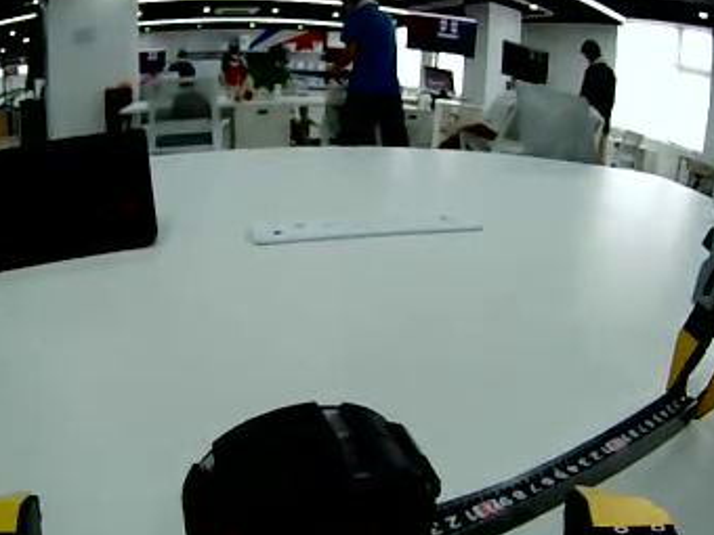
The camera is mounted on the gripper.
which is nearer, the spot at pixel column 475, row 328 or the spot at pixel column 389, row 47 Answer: the spot at pixel column 475, row 328
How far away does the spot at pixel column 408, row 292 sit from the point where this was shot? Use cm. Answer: about 38.5 centimeters
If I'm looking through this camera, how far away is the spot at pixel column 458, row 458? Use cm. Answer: about 21.6 centimeters
